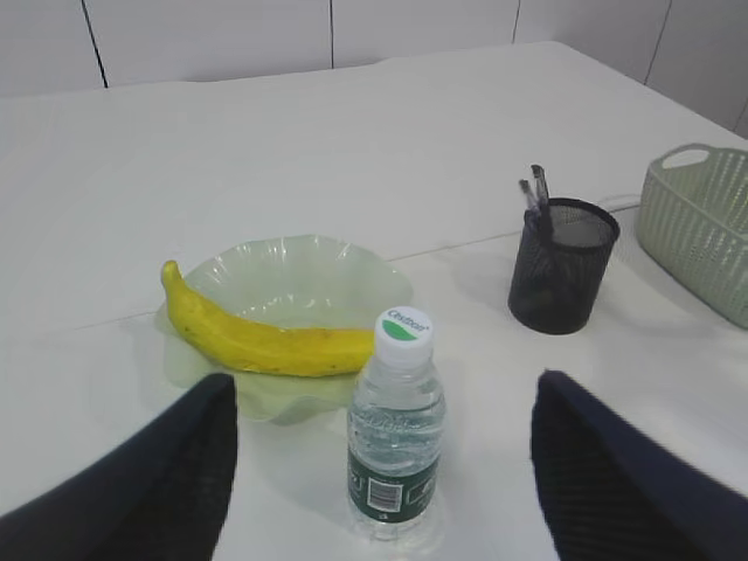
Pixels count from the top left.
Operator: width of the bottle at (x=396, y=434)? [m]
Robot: 0.056 m
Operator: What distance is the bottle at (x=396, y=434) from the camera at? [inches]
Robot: Somewhere near 12.9 in.
